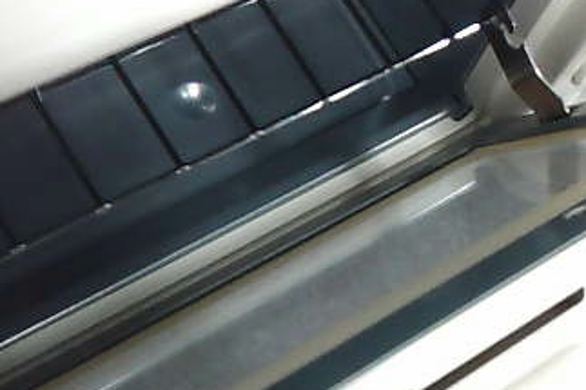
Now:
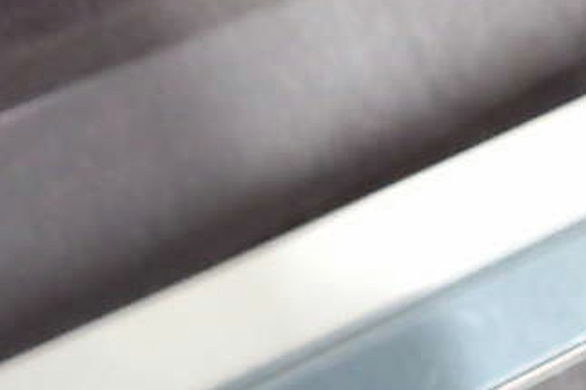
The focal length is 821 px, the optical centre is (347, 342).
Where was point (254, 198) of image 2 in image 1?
out of view
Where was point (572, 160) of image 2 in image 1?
out of view
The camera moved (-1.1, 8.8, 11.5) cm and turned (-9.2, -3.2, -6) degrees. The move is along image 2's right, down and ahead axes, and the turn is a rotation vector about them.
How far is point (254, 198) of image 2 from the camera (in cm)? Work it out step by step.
Same point in image 1: out of view, so can't triangulate
Depth by eye ≈ 18.6 cm
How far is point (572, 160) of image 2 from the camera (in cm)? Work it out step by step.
Same point in image 1: out of view, so can't triangulate
Depth by eye ≈ 15.2 cm
